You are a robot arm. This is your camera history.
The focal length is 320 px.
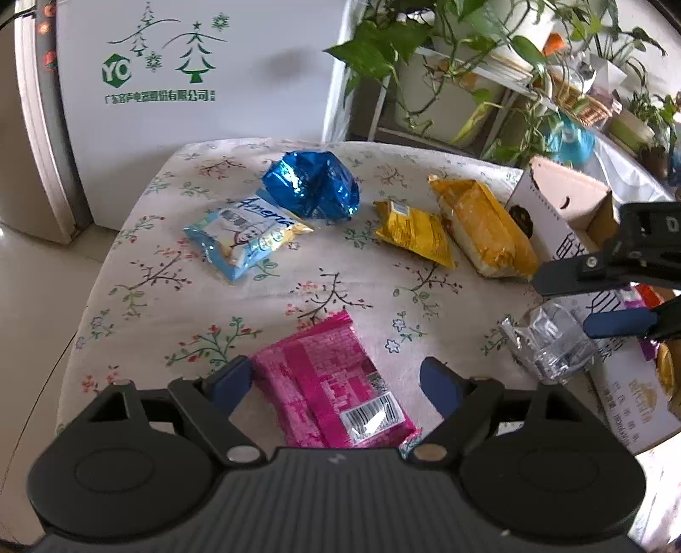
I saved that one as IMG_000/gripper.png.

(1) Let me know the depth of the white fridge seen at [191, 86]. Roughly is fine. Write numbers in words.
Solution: Thirty-two centimetres.
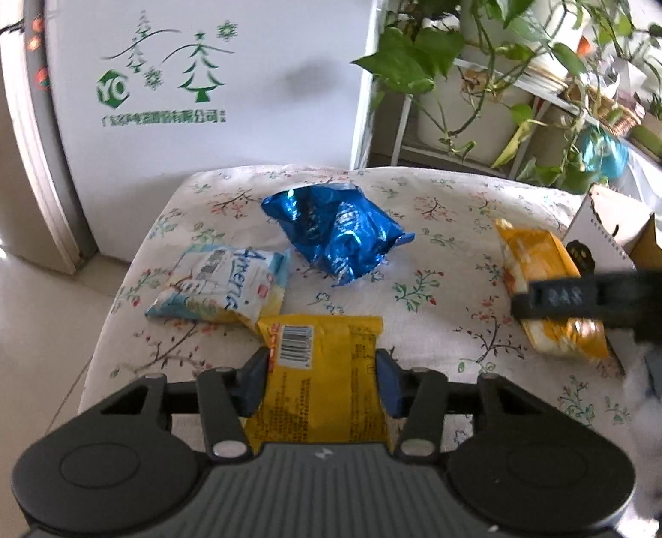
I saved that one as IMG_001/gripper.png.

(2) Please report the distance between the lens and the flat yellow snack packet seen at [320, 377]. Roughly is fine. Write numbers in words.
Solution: Thirteen centimetres.
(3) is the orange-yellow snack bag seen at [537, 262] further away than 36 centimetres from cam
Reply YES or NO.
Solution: NO.
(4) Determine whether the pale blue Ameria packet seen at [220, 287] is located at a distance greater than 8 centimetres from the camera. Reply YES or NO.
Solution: YES.
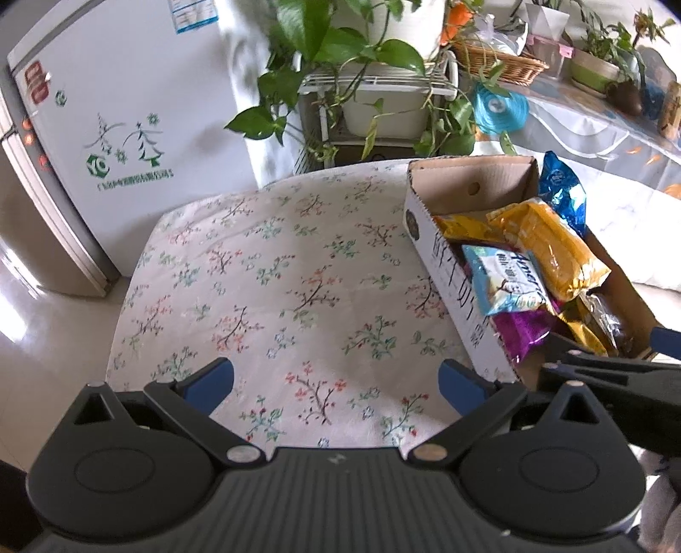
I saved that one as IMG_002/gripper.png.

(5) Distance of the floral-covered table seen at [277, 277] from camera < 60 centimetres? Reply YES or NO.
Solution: YES.
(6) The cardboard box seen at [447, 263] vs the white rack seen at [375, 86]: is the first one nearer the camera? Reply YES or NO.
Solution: YES.
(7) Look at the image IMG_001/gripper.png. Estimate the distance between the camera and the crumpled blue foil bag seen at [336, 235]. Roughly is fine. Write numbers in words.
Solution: Nineteen centimetres.
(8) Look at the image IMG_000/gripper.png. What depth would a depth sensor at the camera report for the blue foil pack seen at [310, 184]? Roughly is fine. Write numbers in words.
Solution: Twenty-four centimetres.
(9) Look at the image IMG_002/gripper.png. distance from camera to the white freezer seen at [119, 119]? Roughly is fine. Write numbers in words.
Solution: Thirty-seven centimetres.
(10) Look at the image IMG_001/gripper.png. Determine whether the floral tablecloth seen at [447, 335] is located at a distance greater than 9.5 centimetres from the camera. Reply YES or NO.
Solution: YES.
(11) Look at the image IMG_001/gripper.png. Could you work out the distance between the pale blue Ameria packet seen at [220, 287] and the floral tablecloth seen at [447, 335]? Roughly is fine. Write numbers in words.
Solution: Fourteen centimetres.
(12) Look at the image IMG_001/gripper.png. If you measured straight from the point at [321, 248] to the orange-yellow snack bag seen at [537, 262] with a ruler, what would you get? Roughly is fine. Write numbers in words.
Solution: Sixteen centimetres.
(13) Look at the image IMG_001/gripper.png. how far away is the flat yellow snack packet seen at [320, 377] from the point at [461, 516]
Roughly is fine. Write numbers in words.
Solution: Ten centimetres.
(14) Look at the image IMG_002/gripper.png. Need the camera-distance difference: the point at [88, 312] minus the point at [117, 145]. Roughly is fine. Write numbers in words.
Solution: Thirty centimetres.
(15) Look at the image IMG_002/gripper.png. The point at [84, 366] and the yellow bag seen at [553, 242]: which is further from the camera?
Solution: The point at [84, 366].
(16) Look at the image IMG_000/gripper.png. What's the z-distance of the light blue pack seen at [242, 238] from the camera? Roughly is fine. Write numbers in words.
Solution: Twenty-one centimetres.
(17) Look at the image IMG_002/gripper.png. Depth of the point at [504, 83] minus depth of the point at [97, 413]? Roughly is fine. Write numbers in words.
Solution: Thirty-six centimetres.
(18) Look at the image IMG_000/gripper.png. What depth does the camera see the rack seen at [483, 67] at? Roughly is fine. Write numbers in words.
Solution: Thirty-one centimetres.
